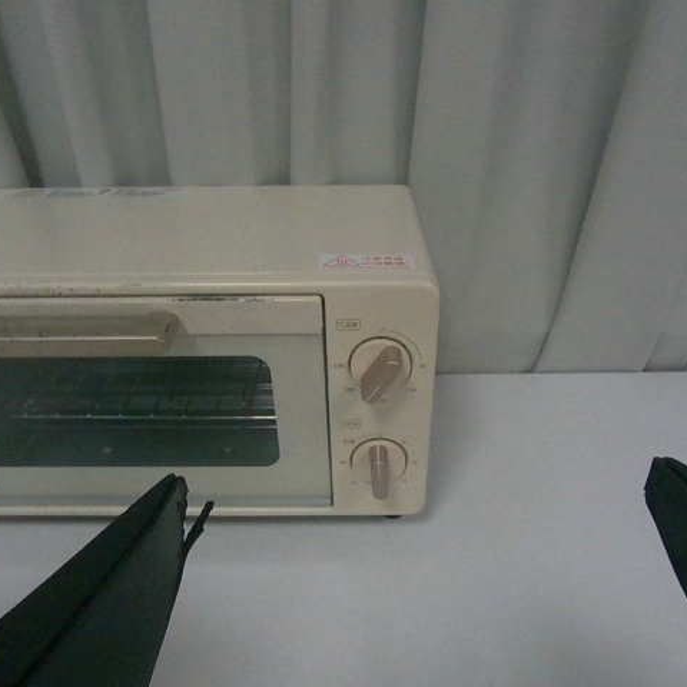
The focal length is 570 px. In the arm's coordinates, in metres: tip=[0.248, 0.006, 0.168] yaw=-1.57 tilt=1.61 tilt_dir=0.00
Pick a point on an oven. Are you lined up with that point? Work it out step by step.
Oven: at (163, 351)
Spot straight below the gripper: below the picture
Error right in the picture ≈ -0.103 m
Error up in the picture ≈ 0.180 m
Picture right, in the arm's axes = (cos(yaw), sin(yaw)) = (cos(-1.57), sin(-1.57)) = (0.001, -1.000)
Picture up, in the arm's axes = (-sin(yaw), cos(yaw)) = (1.000, 0.001)
Move = error right × picture right + error up × picture up = -0.103 × (0.001, -1.000) + 0.180 × (1.000, 0.001) = (0.180, 0.103) m
New position = tip + move = (0.248, 0.006) + (0.180, 0.103) = (0.428, 0.109) m
Length of the move = √(0.180² + 0.103²) = 0.207 m
Lined up (within 0.02 m)? 0.207 ≥ 0.02, so no
